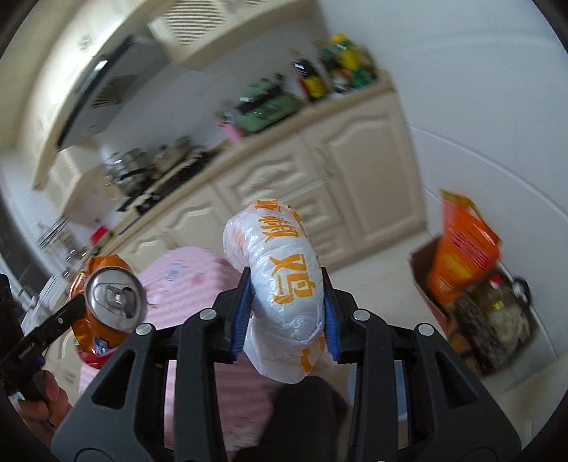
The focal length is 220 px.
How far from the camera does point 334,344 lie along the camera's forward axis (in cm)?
6.7

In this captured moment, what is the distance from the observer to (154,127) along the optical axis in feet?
3.964

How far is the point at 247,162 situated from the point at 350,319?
0.801m

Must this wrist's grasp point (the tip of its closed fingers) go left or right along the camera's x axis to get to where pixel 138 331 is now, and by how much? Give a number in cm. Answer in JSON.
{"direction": "left", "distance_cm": 5.7}

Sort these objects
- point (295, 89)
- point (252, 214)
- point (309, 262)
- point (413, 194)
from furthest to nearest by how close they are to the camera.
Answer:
point (295, 89)
point (413, 194)
point (252, 214)
point (309, 262)

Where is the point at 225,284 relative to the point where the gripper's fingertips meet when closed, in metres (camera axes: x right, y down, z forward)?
(-0.099, 0.070, 0.208)

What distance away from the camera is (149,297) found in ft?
1.342

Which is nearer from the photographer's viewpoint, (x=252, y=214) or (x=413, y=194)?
(x=252, y=214)

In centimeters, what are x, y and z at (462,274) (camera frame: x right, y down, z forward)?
(57.3, 17.9, 52.3)

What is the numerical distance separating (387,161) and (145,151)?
140.1cm

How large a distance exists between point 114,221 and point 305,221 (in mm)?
1812

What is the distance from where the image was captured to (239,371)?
0.262 m

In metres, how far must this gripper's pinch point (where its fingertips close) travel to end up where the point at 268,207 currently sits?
0.049

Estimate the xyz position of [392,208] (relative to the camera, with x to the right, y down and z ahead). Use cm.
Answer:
(48.9, -5.0, 92.7)

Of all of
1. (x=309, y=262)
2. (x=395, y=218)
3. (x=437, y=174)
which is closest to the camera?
(x=309, y=262)

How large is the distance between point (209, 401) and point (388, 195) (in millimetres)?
984

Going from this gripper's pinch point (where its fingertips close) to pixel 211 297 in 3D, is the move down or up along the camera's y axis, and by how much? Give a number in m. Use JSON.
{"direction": "down", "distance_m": 0.081}

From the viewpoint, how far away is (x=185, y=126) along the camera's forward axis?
1226 millimetres

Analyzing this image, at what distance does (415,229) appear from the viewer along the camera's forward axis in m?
0.995

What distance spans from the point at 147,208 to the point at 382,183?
1.176 m

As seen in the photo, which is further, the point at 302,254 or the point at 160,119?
the point at 160,119

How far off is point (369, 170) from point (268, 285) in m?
0.838

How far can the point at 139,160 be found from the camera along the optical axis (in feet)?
3.621

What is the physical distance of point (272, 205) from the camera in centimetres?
15.0

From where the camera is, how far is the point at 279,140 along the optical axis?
77.0cm

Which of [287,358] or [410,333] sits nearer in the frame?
[410,333]

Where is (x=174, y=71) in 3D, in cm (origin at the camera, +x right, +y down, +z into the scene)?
(-70.4, -93.7, 102.7)
